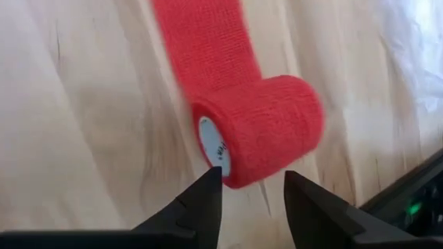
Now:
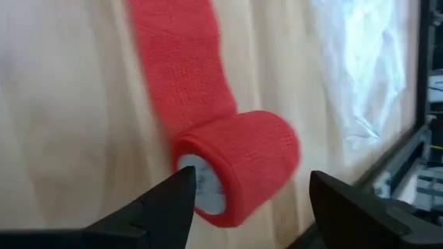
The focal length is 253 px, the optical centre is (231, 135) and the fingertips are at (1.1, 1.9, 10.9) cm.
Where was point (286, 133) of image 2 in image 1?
[307, 99]
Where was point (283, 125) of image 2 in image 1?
[305, 90]
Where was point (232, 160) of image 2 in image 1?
[239, 124]
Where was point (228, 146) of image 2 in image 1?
[235, 110]
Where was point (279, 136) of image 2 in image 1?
[296, 101]
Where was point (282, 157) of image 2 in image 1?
[299, 123]
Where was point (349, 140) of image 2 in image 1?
[421, 101]
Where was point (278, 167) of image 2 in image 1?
[293, 134]
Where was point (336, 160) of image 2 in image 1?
[407, 123]
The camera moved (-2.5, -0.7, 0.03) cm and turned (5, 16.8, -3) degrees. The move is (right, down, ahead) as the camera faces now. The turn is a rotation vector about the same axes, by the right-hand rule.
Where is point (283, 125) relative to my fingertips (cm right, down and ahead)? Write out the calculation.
In image 1: (305, 90)
Lens distortion: small
Corrected for the turn = (305, 90) rotated by (-5, -16.8, 3) degrees = (230, 116)
Disparity in x = 230 - 283 = -53 px
Pixels from centre = 230 - 231 = -1 px
Depth = (focal length * move right - pixels from centre * move ahead) / disparity = (253 * (-2.5) - (-1) * 0.03) / (-53) = (-632.5 - (-0.03)) / (-53) = -632.47 / (-53) = 11.9 cm
Right of the camera = (x - centre x) * depth / focal length = (283 - 231) * 11.9 / 253 = 2.4 cm
Down from the camera = (y - centre y) * depth / focal length = (125 - 135) * 11.9 / 253 = -0.5 cm
From the fingertips = (right, down, depth) - fingertips = (2.4, -0.5, 11.9) - (1.1, 1.9, 10.9) = (1.3, -2.4, 1.0) cm
Is that point where the fingertips would close? no
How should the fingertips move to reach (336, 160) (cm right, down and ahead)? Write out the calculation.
In image 1: (407, 123)
Lens distortion: small
Corrected for the turn = (407, 123) rotated by (-5, -16.8, 3) degrees = (313, 152)
Disparity in x = 313 - 336 = -23 px
Pixels from centre = 313 - 231 = 82 px
Depth = (focal length * move right - pixels from centre * move ahead) / disparity = (253 * (-2.5) - 82 * 0.03) / (-23) = (-632.5 - 2.46) / (-23) = -634.96 / (-23) = 27.6 cm
Right of the camera = (x - centre x) * depth / focal length = (336 - 231) * 27.6 / 253 = 11.5 cm
Down from the camera = (y - centre y) * depth / focal length = (160 - 135) * 27.6 / 253 = 2.7 cm
From the fingertips = (right, down, depth) - fingertips = (11.5, 2.7, 27.6) - (1.1, 1.9, 10.9) = (10.4, 0.8, 16.7) cm
Is that point where the fingertips would close? no
